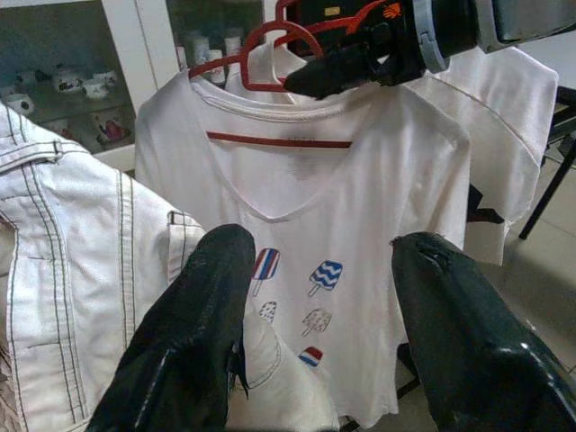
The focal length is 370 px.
**Question:** Find the depth of the T-shirt near column 360, row 199.
**Answer:** Looks like 38.3 centimeters.

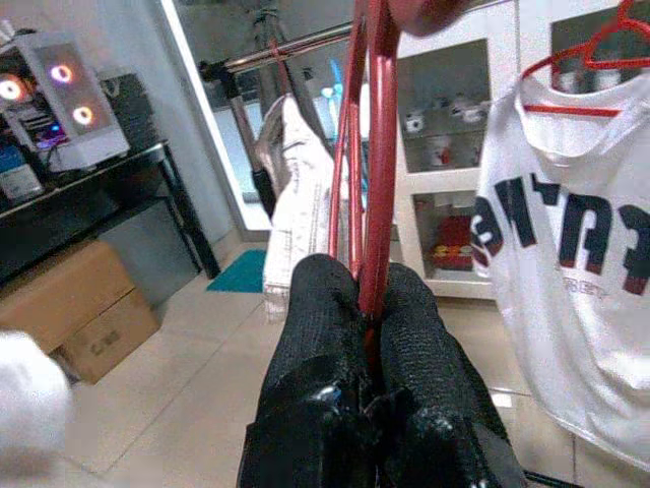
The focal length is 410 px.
**Question:** Find the depth of the surface at column 258, row 140.
**Answer:** Looks like 65.5 centimeters.

